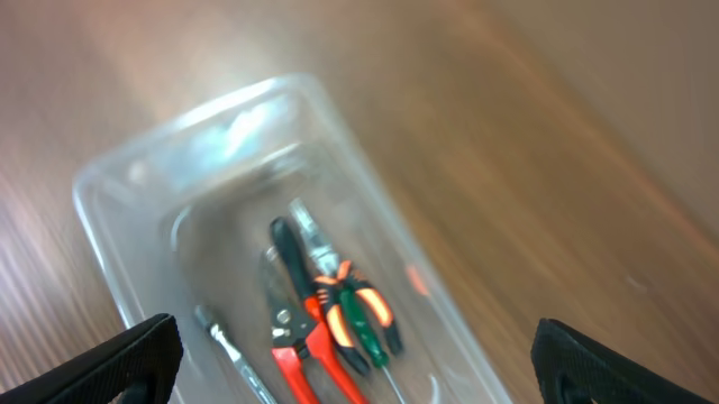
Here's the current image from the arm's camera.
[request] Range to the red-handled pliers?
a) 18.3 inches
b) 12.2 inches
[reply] b)
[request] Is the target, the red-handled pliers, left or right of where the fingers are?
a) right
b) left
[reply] b)
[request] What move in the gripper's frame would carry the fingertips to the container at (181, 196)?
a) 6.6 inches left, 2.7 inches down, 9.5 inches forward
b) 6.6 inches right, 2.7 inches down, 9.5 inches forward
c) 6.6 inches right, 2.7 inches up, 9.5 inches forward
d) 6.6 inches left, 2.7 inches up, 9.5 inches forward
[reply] a)
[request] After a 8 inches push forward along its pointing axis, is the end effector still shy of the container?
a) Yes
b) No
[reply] a)
